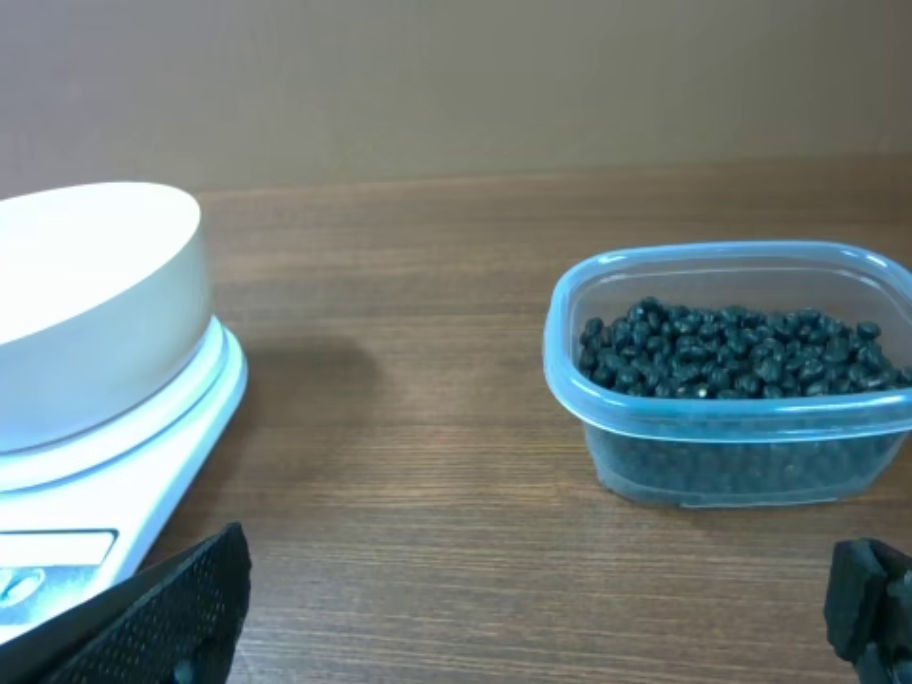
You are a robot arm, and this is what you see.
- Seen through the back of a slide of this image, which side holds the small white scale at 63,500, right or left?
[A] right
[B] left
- [A] right
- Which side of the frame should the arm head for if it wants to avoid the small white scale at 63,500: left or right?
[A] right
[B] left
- [A] right
